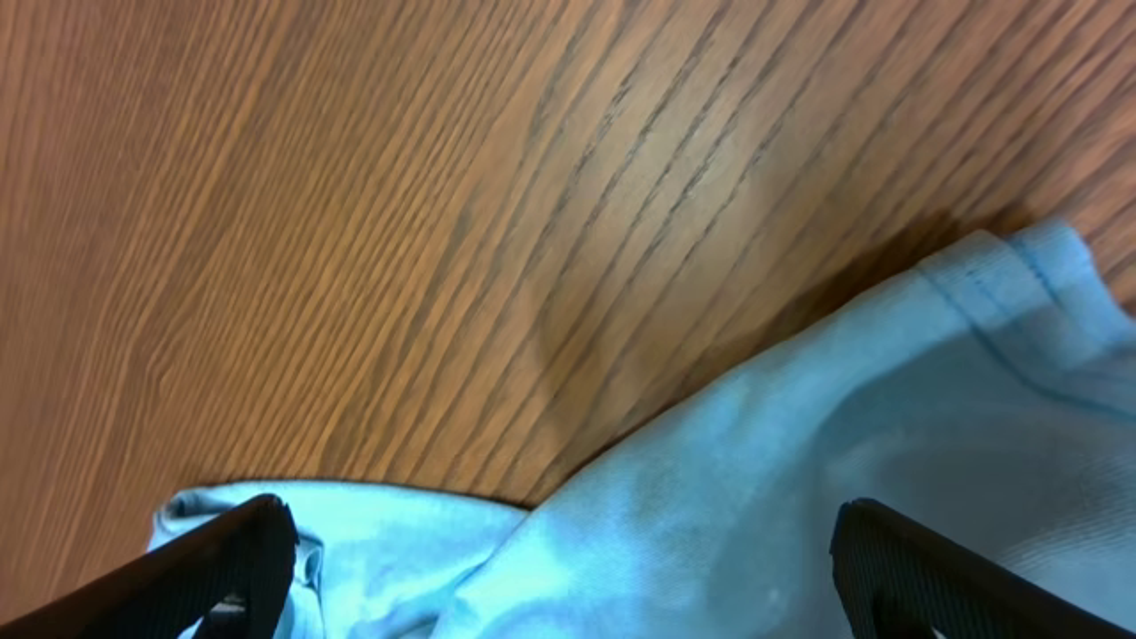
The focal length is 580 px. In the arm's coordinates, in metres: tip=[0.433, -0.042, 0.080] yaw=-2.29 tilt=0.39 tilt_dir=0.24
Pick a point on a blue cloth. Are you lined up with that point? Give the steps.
Blue cloth: pixel (945, 405)
Where the gripper would land: (655, 376)
Offset right in the picture ≈ 0.076 m
Offset up in the picture ≈ 0.001 m
Picture right, in the arm's axes = (cos(yaw), sin(yaw)) = (cos(-2.29), sin(-2.29)) = (-0.659, -0.752)
Picture up, in the arm's axes = (-sin(yaw), cos(yaw)) = (0.752, -0.659)
Move = offset right × picture right + offset up × picture up = 0.076 × (-0.659, -0.752) + 0.001 × (0.752, -0.659) = (-0.049, -0.058) m
Goal = tip + move = (0.433, -0.042) + (-0.049, -0.058) = (0.384, -0.100) m
Distance to move = √((-0.049)² + (-0.058)²) = 0.076 m
Lined up (within 0.02 m)? 0.076 ≥ 0.02, so no
